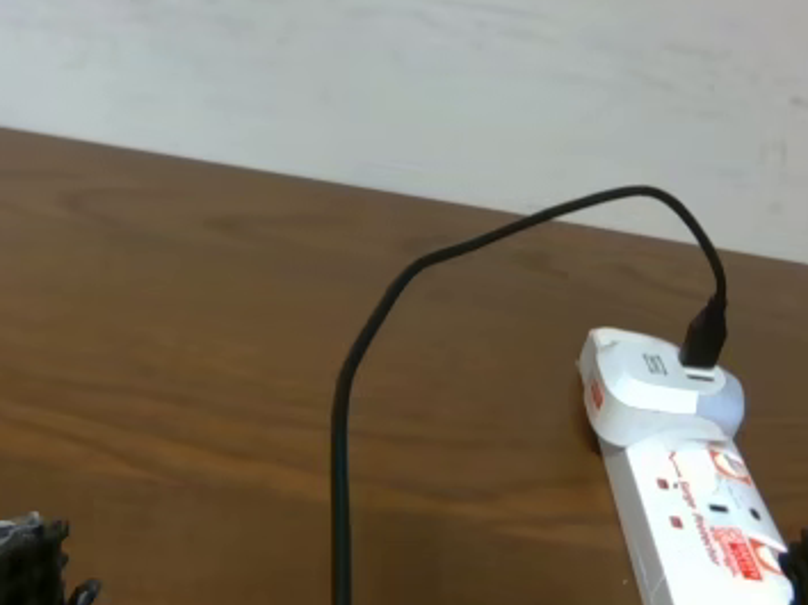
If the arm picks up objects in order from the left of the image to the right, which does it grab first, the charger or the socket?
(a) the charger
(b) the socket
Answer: a
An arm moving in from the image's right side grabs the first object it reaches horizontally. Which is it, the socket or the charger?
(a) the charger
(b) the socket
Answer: b
